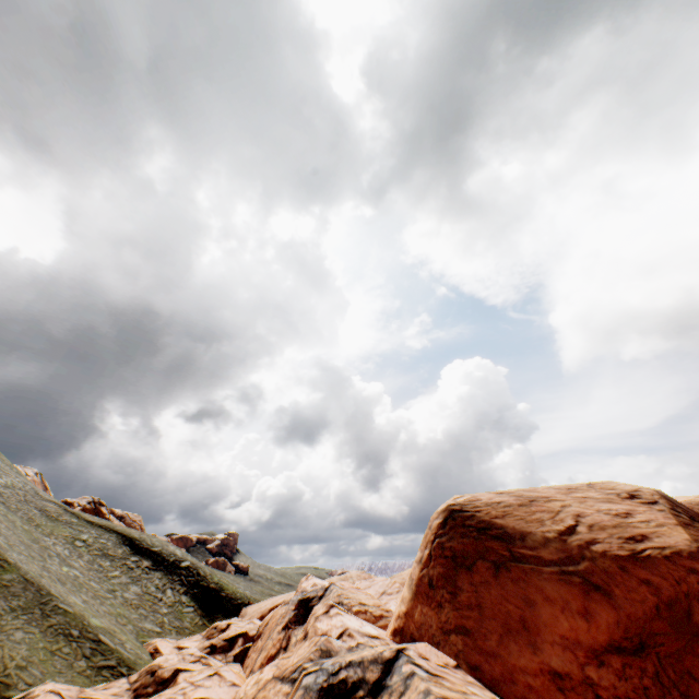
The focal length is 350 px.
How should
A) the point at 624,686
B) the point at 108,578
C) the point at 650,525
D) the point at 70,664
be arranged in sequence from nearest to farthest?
the point at 624,686, the point at 650,525, the point at 70,664, the point at 108,578

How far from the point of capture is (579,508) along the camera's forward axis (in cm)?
1273

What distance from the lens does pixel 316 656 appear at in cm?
1137

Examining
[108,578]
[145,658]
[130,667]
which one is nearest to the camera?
[130,667]

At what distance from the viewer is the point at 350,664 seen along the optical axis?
10148mm

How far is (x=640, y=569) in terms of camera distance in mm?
9695

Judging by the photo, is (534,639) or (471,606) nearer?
(534,639)

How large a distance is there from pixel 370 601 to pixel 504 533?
14211 mm

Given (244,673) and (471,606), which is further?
(244,673)

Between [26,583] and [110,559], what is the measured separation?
68.8 feet

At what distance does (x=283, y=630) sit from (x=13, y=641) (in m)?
14.5

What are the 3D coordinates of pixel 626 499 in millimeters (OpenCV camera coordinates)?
(10688, 5797, 13492)

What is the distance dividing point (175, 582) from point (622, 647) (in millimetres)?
48087

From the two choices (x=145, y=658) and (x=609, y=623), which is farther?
(x=145, y=658)

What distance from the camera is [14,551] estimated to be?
51438mm

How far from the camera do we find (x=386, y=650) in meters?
10.2

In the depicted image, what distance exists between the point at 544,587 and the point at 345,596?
15.4m

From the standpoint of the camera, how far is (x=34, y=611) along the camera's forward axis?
21844 millimetres

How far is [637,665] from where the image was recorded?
9.10 m

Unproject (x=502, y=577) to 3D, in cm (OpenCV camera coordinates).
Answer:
(464, 689, 1058)

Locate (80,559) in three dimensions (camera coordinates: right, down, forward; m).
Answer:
(-29.10, 22.73, 37.78)

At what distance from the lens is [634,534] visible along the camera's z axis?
10875mm

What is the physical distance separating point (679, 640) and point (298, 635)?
18166 millimetres
